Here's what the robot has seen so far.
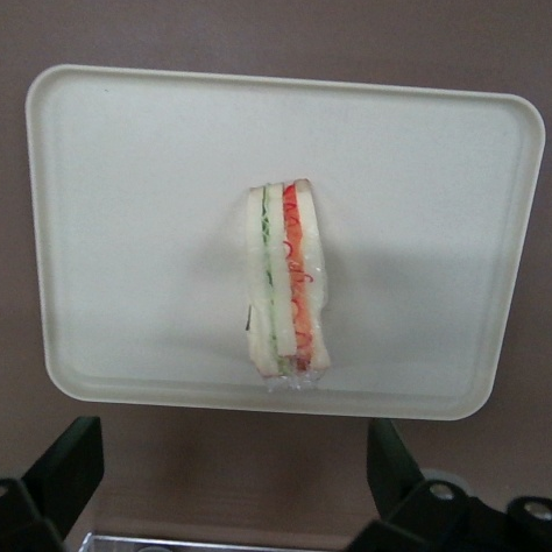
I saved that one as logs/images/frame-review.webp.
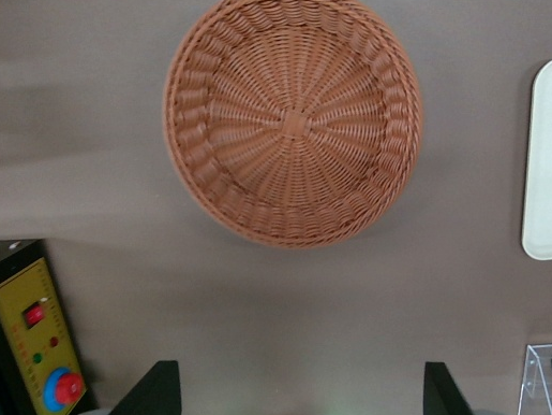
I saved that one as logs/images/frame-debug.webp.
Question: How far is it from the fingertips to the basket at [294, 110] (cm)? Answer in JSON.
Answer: {"estimate_cm": 39.6}

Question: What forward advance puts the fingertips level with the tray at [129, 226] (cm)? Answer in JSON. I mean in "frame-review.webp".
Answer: {"estimate_cm": 20.3}

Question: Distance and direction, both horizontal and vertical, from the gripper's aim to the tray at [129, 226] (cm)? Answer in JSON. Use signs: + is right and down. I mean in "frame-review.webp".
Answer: {"right_cm": -9.8, "down_cm": -6.1}

